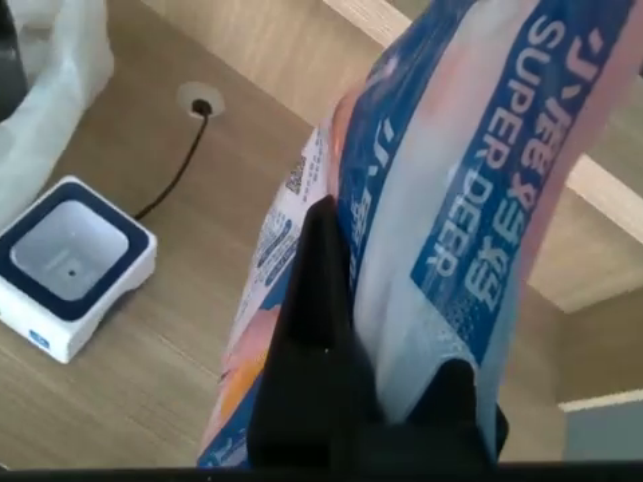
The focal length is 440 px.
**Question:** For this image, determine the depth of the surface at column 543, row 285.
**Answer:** Maybe 60.1 cm.

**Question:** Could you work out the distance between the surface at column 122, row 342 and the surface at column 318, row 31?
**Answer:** Looks like 38.1 cm.

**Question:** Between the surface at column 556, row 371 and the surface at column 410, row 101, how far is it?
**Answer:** Approximately 61.9 cm.

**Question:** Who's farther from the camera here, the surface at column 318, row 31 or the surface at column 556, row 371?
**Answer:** I'd go with the surface at column 556, row 371.

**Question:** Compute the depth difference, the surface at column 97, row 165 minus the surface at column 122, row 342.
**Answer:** Roughly 5.7 cm.

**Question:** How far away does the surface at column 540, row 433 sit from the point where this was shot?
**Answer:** Roughly 52.6 cm from the viewpoint.

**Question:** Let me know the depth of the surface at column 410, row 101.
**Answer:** Somewhere near 7.0 cm.

